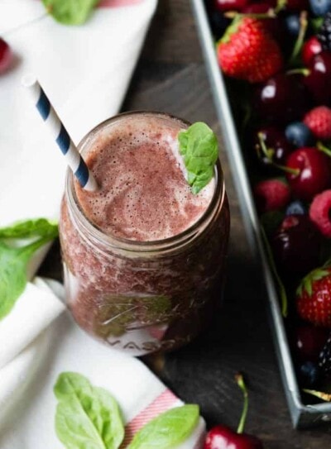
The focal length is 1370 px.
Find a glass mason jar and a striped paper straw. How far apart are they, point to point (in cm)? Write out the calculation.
Glass mason jar: at (144, 271), depth ≈ 65.0 cm
Striped paper straw: at (59, 133), depth ≈ 62.3 cm
Difference in the image plane ≈ 7.4 cm
Depth difference = 65.0 - 62.3 = 2.7 cm
Straight-line distance = sqrt(difference in the image plane^2 + depth difference^2) = sqrt(7.4^2 + 2.7^2) = 7.9 cm
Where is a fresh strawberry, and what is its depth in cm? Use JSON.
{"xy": [249, 51], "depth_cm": 76.8}
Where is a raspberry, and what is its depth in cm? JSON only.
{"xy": [271, 195], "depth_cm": 75.6}
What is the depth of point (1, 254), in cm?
73.2
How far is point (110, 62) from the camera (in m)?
0.793
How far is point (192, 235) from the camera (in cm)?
63.9
